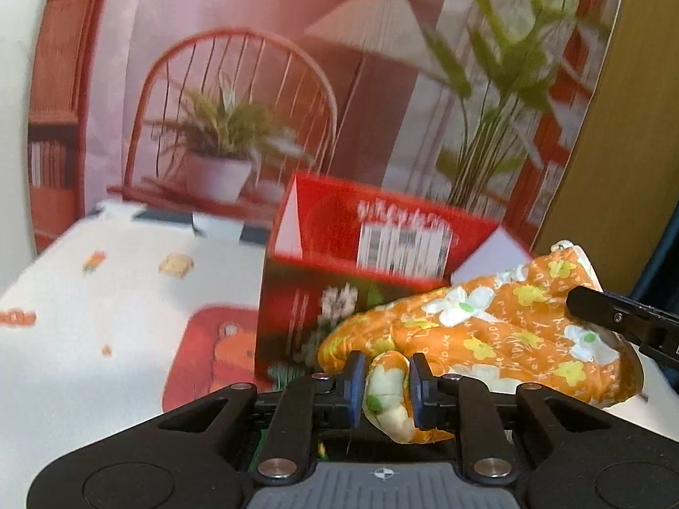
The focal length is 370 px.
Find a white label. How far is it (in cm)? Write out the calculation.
Position in the image: (397, 250)
Edge pixels: (359, 247), (447, 254)
Size in pixels = sqrt((447 - 359)**2 + (254 - 247)**2) = 88 px
Physical size ~ 12.8 cm
Distance from the camera = focal length * physical size / size in pixels = 370 * 12.8 / 88 = 53.8 cm
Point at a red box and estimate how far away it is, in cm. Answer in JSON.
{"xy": [316, 283], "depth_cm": 26.7}
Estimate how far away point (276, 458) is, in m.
0.062
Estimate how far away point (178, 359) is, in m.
0.292
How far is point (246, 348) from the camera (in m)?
0.336
